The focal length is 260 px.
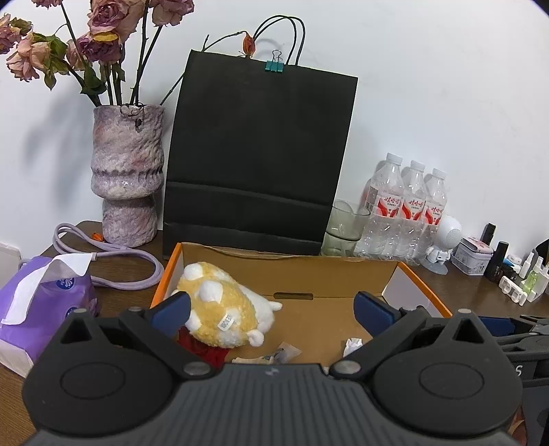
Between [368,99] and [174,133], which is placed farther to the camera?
[368,99]

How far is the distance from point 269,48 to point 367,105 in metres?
0.212

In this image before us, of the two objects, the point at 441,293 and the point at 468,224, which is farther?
the point at 468,224

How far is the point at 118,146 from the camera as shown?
31.1cm

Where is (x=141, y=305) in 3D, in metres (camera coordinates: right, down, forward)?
(-0.166, 0.094, 0.286)

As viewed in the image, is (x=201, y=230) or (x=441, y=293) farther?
(x=441, y=293)

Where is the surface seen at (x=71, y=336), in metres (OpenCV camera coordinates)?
(-0.072, 0.038, 0.066)

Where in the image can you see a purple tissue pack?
(41, 302)

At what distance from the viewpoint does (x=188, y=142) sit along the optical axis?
33.2 cm

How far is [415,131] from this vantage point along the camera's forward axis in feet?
1.480

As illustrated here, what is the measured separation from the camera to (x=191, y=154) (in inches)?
13.37

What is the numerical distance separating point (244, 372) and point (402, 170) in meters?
0.537

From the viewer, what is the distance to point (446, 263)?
0.569 meters

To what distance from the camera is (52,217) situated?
1.499 ft

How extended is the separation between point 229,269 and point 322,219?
159 millimetres

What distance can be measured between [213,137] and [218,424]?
1.145 feet

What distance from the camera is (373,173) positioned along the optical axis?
48.7 cm

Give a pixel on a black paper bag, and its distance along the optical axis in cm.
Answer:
(254, 154), 35.2 cm

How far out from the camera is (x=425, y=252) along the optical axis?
53.4 centimetres
